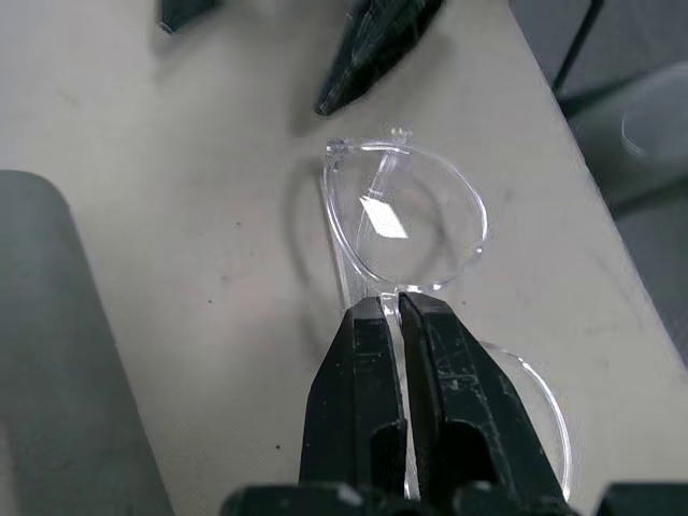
Distance of the surface at x=192, y=142 relative to the surface at x=175, y=70?
(A) 70 mm
(B) 32 mm
(C) 15 mm
=> (B) 32 mm
i need the depth for the surface at x=321, y=173
(A) 87 mm
(B) 144 mm
=> (B) 144 mm
For this image, determine the depth of the surface at x=386, y=249.
(A) 138 mm
(B) 239 mm
=> (A) 138 mm
If I'm looking through this camera, how far away is the surface at x=215, y=345?
(A) 126 mm
(B) 232 mm
=> (A) 126 mm
